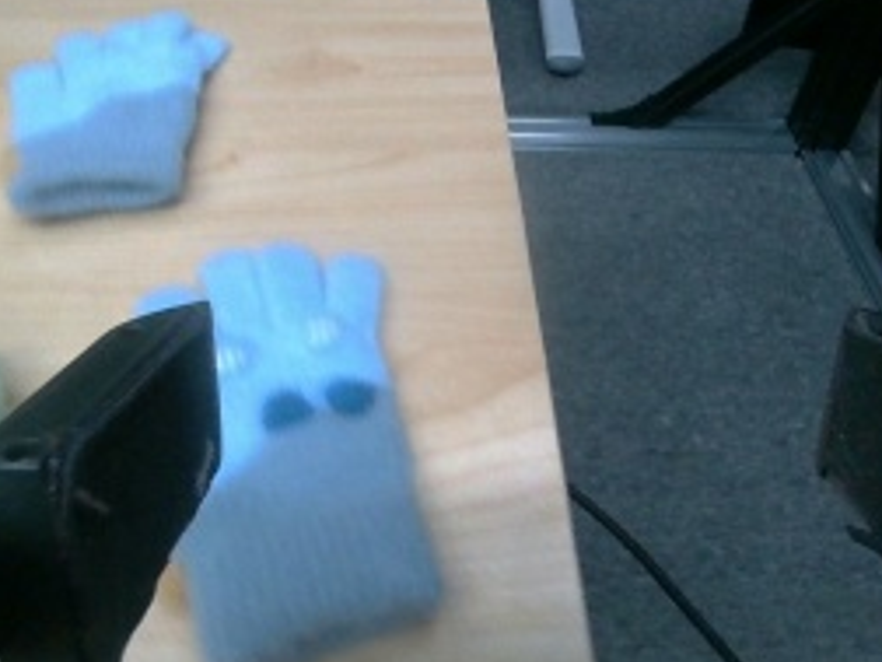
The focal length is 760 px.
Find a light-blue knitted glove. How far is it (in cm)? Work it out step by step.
Location: (103, 99)
Edges: (11, 126), (196, 105)
Size in the image = √((196 − 11)² + (126 − 105)²) = 186 px
Real size ≈ 7.3 cm
Depth = focal length × real size ÷ size in the image = 760 × 7.3 ÷ 186 = 29.8 cm
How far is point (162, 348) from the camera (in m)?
0.080
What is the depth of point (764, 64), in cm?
142.5
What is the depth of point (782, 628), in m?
0.761
